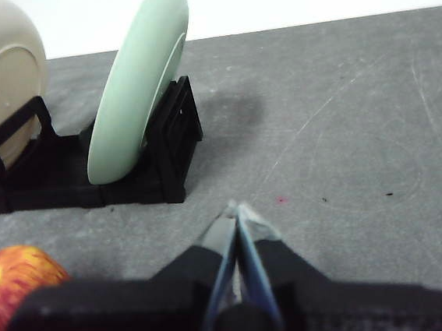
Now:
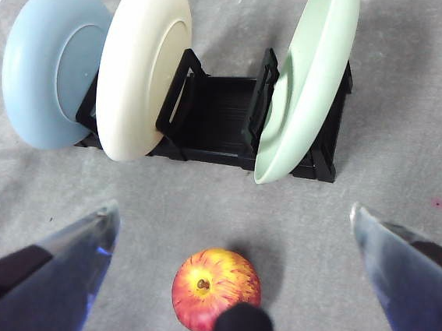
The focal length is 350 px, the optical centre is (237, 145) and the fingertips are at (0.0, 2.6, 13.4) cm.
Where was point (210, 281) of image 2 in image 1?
out of view
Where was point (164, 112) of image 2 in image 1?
out of view
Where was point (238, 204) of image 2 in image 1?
[68, 241]
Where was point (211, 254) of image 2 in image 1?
[8, 248]
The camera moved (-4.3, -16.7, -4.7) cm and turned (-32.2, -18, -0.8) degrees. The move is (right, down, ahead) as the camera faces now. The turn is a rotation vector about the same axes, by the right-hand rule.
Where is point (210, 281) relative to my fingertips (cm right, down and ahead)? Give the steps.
Match in image 1: out of view, so can't triangulate
Depth by eye ≈ 28.6 cm
Right of the camera = (x - centre x) × depth / focal length = (210 - 237) × 28.6 / 350 = -2.2 cm
Down from the camera = (y - centre y) × depth / focal length = (281 - 145) × 28.6 / 350 = 11.1 cm
From the fingertips = (right, down, depth) - fingertips = (-2.2, 11.1, 28.6) - (0.0, 2.6, 13.4) = (-2.2, 8.5, 15.2) cm
Between the fingers? no
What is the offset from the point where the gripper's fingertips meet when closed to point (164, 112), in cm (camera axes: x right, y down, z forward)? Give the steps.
Match in image 1: out of view, so can't triangulate
Depth by eye ≈ 37.1 cm
Right of the camera = (x - centre x) × depth / focal length = (164 - 237) × 37.1 / 350 = -7.7 cm
Down from the camera = (y - centre y) × depth / focal length = (112 - 145) × 37.1 / 350 = -3.5 cm
From the fingertips = (right, down, depth) - fingertips = (-7.7, -3.5, 37.1) - (0.0, 2.6, 13.4) = (-7.7, -6.1, 23.7) cm
Between the fingers? no
